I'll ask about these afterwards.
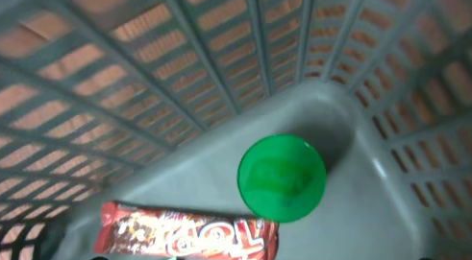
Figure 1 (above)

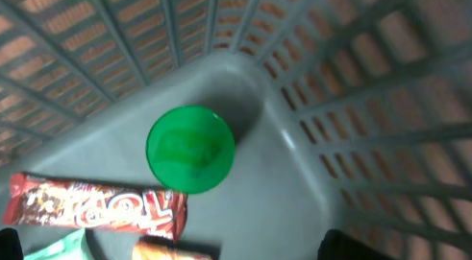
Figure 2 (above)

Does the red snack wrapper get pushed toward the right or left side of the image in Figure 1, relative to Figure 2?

right

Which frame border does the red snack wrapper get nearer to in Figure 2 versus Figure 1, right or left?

left

